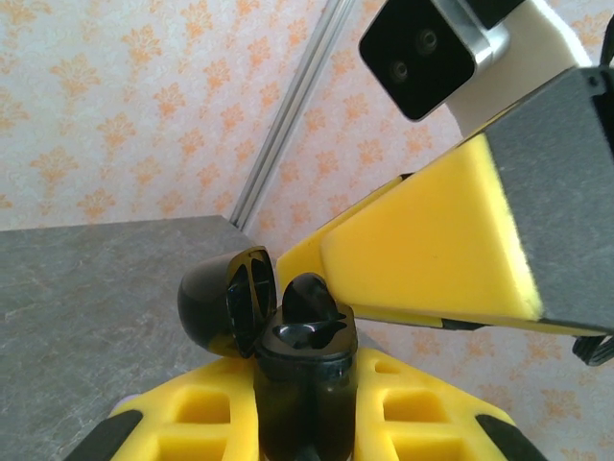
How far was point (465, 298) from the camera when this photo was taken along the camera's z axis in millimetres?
70

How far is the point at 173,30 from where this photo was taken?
52.9cm

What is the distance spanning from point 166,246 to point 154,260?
5.4 cm

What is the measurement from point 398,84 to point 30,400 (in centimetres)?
39.5

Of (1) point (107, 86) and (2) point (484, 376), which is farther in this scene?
(2) point (484, 376)

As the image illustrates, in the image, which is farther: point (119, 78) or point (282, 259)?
point (119, 78)

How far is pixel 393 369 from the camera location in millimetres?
77

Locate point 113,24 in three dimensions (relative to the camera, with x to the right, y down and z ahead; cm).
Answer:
(-23.7, -25.9, 46.9)

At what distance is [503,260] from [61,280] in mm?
528

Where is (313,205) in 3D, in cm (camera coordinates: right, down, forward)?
(2.3, -5.6, 80.7)

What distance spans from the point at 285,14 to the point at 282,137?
0.764 feet

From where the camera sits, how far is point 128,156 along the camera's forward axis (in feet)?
1.929

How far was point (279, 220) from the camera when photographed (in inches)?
33.67

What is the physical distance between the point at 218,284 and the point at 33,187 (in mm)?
560

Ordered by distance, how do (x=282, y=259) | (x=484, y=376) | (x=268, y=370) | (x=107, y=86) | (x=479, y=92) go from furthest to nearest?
(x=484, y=376)
(x=107, y=86)
(x=479, y=92)
(x=282, y=259)
(x=268, y=370)

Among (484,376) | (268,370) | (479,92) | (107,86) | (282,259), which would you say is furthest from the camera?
(484,376)

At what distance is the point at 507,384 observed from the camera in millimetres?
632

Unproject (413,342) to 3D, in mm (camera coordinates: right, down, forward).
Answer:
(211, 209, 711)

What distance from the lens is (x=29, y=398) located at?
1.097 ft

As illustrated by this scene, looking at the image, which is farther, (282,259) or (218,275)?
(282,259)

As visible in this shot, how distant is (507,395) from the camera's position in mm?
634

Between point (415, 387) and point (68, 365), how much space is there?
1.362 ft

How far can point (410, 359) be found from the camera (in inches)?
28.19
